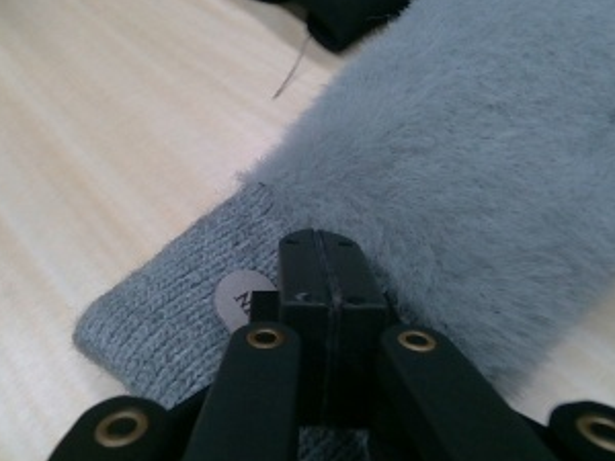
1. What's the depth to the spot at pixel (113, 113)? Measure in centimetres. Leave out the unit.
16.6
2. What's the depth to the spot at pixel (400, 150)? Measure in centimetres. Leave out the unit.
13.8
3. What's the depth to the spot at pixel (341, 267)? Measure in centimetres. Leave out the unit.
8.9
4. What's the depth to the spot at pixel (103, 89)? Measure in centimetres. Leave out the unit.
17.1
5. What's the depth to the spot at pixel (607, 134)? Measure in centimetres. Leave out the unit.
13.9
